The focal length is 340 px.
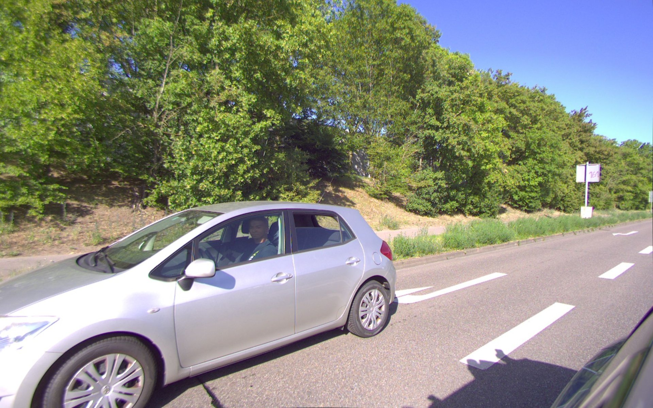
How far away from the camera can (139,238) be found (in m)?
3.20

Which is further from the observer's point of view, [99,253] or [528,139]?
[528,139]

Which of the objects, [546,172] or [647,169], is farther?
[647,169]

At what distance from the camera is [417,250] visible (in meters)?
8.88

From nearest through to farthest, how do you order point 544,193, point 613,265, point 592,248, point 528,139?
point 613,265
point 592,248
point 528,139
point 544,193

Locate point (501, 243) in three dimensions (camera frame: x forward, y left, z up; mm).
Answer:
(11610, -6154, -1435)

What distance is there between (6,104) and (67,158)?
5.67ft

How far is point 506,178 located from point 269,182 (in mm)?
16105

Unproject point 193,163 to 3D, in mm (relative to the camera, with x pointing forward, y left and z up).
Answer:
(9364, 3582, 989)

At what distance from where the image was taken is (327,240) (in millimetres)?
4310

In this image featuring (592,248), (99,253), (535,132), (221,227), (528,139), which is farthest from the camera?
(528,139)

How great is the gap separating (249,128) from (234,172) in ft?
4.41

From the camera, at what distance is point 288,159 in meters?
12.7

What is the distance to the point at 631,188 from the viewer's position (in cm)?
5891

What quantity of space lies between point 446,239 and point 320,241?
6.76 metres

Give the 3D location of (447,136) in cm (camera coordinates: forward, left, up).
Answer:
(1632, -608, 296)

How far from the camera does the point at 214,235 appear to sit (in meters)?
2.75

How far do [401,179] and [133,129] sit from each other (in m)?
12.7

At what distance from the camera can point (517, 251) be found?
10.7m

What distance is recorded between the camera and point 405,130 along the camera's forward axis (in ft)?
71.0

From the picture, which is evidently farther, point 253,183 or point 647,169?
point 647,169

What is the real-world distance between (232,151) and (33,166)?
5.17 meters

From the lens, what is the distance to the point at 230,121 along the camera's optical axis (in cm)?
950
